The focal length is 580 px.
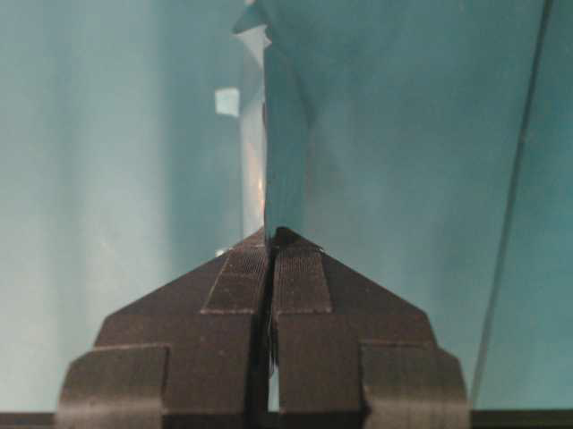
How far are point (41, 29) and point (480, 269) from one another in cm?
26.1

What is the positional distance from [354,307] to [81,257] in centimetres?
25.7

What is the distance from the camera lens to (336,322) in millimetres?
90

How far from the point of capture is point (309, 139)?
0.973 feet

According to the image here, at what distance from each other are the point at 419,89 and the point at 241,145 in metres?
0.094

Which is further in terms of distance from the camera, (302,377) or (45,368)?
(45,368)

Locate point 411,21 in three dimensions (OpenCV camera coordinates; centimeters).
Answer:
(6.1, -9.6, 27.7)

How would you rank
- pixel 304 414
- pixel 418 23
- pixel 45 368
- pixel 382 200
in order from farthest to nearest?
1. pixel 45 368
2. pixel 382 200
3. pixel 418 23
4. pixel 304 414

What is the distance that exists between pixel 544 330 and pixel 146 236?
0.242m

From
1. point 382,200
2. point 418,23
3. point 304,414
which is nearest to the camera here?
point 304,414

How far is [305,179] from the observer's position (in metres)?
0.302

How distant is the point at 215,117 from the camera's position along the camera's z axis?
29.2 cm

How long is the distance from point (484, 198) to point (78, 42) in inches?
8.75

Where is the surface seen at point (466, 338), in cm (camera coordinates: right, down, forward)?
(11.1, 7.0, 35.1)

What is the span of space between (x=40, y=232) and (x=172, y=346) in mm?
259

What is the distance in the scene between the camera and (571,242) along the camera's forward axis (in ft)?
1.074

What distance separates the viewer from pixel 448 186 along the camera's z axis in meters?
0.311

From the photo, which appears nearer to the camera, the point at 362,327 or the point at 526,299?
the point at 362,327

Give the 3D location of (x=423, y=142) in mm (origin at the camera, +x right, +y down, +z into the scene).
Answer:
(72, -42, 301)

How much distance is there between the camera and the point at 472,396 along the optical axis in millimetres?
369

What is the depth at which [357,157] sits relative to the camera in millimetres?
303

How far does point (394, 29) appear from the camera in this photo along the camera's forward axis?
0.912 ft

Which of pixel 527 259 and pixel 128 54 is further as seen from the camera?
pixel 527 259
